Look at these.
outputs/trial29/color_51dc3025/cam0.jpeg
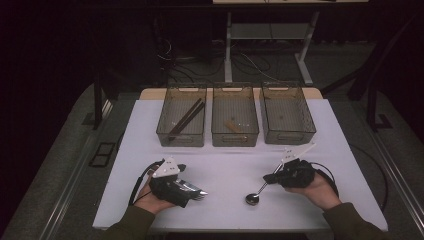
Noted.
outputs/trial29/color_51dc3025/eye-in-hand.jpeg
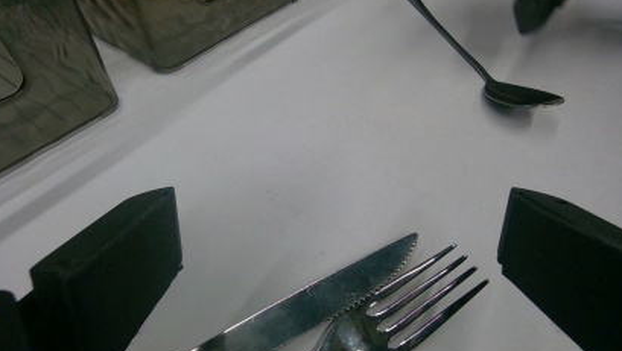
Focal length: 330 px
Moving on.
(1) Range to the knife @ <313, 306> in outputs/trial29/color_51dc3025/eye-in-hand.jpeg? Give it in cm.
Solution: I'd estimate 12.4 centimetres.
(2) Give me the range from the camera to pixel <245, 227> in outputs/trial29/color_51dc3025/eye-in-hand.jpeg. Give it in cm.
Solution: Depth: 14.5 centimetres.
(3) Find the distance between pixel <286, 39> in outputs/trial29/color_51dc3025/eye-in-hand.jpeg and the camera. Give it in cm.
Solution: Pixel <286, 39> in outputs/trial29/color_51dc3025/eye-in-hand.jpeg sits about 24.0 centimetres away.
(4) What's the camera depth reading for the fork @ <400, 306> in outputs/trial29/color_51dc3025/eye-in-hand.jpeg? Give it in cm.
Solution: I'd estimate 12.9 centimetres.
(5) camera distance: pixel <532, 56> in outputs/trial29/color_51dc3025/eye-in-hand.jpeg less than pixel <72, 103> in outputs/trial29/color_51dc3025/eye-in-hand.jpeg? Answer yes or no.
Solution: No.
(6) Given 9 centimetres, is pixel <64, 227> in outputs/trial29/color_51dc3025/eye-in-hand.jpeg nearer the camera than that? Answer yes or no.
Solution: No.
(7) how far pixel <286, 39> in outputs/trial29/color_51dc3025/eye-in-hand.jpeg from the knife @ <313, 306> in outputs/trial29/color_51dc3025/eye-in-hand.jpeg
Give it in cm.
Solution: approx 18.9 centimetres
